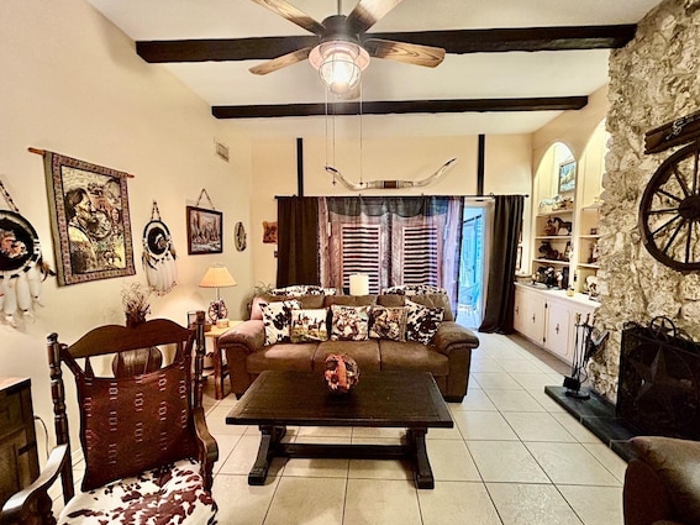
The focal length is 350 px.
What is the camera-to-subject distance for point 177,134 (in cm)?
350

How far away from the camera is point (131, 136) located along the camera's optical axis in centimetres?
282

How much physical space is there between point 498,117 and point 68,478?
17.1 ft

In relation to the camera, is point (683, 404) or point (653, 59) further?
point (653, 59)

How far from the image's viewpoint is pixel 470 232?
5.56 meters

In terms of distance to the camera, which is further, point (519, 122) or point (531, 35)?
point (519, 122)

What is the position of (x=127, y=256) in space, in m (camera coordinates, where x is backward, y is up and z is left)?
(-2.72, 0.04, 1.72)

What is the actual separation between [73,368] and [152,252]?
1672 mm

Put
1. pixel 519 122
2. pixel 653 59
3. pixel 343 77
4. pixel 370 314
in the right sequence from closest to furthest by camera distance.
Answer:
pixel 343 77 → pixel 653 59 → pixel 370 314 → pixel 519 122

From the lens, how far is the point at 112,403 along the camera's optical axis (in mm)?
1542

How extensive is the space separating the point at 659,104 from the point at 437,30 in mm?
1660

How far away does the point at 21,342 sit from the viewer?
194 cm

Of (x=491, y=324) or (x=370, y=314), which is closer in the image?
(x=370, y=314)

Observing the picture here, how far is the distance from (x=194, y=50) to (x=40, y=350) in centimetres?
242

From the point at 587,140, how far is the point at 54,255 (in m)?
5.02

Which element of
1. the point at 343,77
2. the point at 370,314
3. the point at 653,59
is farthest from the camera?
the point at 370,314

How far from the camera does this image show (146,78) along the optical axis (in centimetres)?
300

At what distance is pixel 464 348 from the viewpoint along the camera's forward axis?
302cm

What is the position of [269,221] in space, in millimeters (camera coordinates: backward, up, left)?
(-5566, 641, 1276)

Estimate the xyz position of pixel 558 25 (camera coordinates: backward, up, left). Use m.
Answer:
(-2.62, 1.77, -1.57)

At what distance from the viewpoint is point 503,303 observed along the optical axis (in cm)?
526

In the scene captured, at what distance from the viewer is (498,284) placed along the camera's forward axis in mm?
5255

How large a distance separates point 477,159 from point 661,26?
9.52 ft
